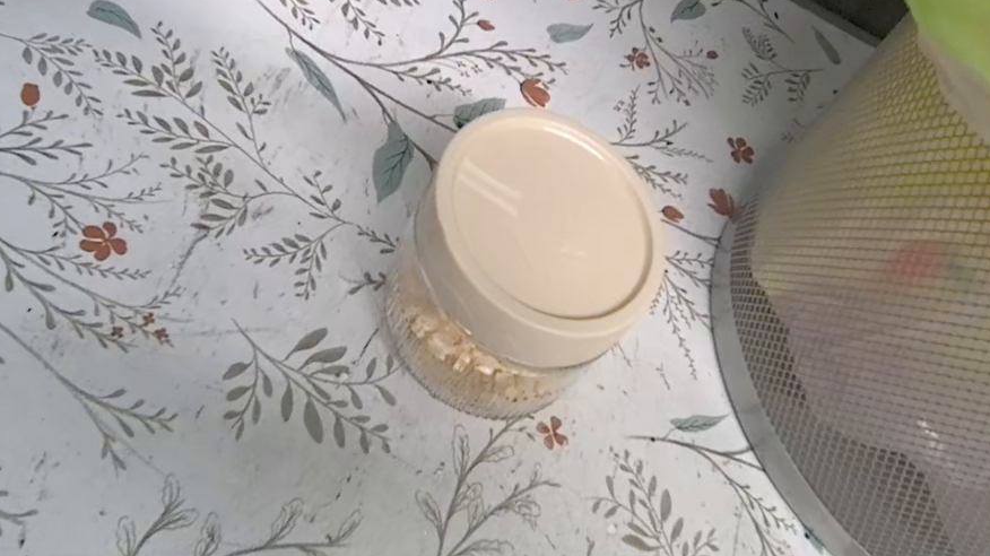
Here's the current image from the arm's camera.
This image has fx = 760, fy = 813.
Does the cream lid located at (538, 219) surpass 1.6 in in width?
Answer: yes
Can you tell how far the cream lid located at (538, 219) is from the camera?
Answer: about 9 in
